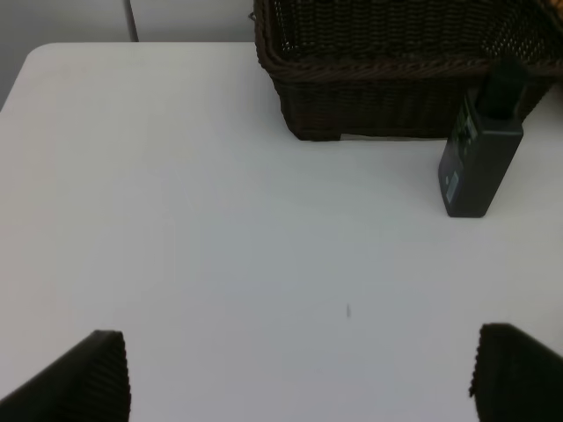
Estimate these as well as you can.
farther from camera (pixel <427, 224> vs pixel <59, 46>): Pixel <59, 46>
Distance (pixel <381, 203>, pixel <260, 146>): 0.13 metres
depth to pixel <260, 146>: 0.53 metres
